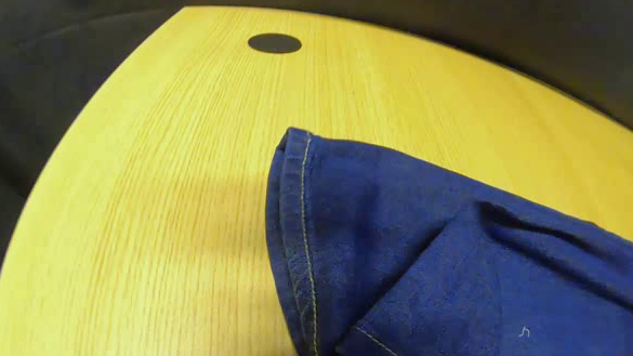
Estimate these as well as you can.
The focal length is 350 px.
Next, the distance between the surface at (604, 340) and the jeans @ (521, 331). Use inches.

3.4 inches

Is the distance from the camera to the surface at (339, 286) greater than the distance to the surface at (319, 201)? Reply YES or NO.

NO

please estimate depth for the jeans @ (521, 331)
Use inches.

5.9 inches

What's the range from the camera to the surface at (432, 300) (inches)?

5.6 inches

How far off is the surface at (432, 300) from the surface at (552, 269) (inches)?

4.3 inches

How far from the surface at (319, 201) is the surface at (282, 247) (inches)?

1.3 inches

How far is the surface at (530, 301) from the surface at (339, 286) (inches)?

4.8 inches

